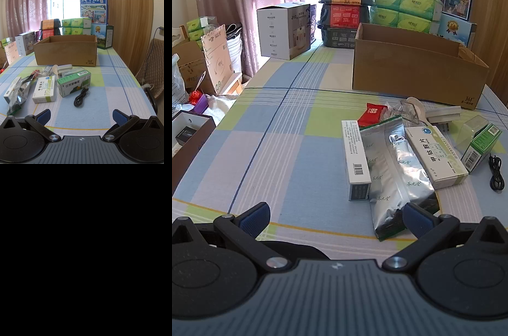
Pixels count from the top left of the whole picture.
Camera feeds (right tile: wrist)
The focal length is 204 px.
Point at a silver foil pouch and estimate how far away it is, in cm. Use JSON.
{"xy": [395, 177], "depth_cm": 23.6}
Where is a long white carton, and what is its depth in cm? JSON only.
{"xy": [356, 158], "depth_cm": 26.6}
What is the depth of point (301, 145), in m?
0.338
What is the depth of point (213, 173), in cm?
28.3
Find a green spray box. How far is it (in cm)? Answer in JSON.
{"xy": [480, 147], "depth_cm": 26.5}
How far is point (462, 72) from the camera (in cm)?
38.1
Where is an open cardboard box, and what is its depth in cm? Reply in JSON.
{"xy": [417, 68], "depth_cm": 40.1}
